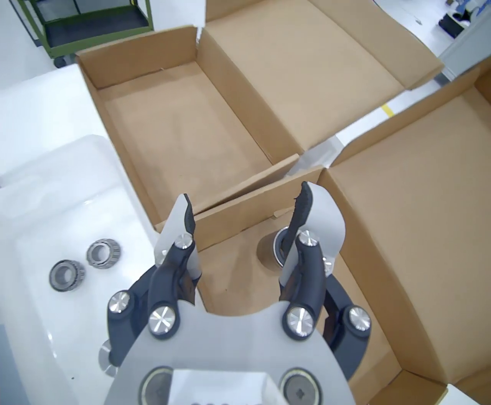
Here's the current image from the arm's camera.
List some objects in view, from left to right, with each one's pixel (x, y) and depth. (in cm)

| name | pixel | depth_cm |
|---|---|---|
| green metal cart | [64, 28] | 94.8 |
| metal roller bearing | [66, 275] | 21.8 |
| metal roller bearing | [102, 253] | 22.9 |
| open cardboard box | [264, 83] | 28.0 |
| metal cylindrical ring | [269, 252] | 23.8 |

